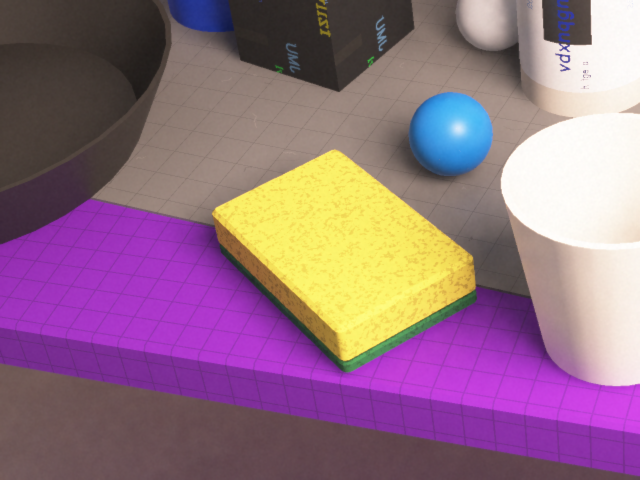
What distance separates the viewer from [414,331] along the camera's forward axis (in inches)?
24.84

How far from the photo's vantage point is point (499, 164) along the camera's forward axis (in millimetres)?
718

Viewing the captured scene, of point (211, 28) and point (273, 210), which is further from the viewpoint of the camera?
point (211, 28)

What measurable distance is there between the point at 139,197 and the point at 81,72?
0.406 ft

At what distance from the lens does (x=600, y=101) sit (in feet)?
2.400

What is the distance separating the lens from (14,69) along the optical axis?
84.1 cm

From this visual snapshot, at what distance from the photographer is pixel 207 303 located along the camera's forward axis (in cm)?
67.1

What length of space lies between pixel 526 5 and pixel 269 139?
0.146 metres

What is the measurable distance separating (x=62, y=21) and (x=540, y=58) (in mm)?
285

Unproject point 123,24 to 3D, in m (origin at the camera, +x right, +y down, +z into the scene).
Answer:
(-0.108, -0.119, 0.821)

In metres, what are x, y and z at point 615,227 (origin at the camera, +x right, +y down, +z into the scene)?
(0.123, -0.005, 0.621)

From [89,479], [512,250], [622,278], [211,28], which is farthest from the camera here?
[89,479]

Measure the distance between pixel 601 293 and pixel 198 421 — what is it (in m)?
0.945

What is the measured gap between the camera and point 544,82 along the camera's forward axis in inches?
28.99

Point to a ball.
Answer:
(450, 134)

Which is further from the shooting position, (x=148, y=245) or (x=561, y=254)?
(x=148, y=245)

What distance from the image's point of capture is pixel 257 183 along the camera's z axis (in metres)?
0.733

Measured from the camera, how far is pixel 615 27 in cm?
70.6
